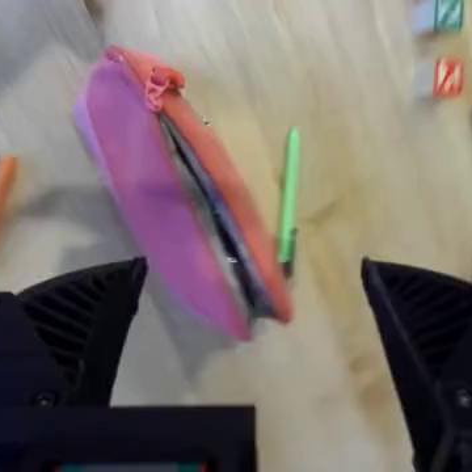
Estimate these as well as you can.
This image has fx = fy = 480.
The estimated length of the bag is 20.4 centimetres.
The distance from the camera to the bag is 30.7 centimetres.
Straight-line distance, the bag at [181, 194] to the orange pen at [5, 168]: 13.8 centimetres.
